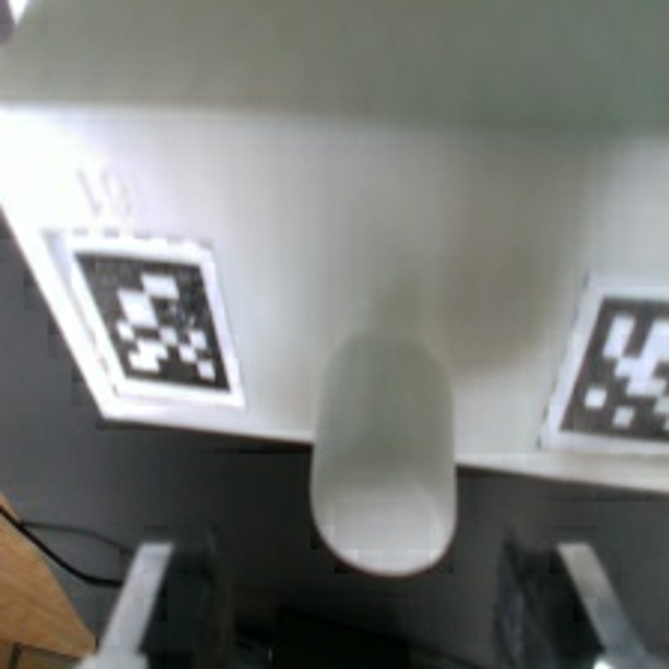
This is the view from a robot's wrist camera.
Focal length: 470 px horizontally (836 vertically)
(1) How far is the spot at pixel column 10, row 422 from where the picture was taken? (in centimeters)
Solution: around 30.0 centimeters
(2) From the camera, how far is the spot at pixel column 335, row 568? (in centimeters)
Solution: around 34.1 centimeters
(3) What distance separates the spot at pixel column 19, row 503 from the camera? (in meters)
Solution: around 0.360 meters
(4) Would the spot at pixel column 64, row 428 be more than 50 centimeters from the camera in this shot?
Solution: no
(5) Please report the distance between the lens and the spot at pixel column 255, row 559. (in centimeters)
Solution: around 35.2 centimeters
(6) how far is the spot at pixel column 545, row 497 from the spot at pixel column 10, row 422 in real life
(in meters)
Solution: around 0.324 meters
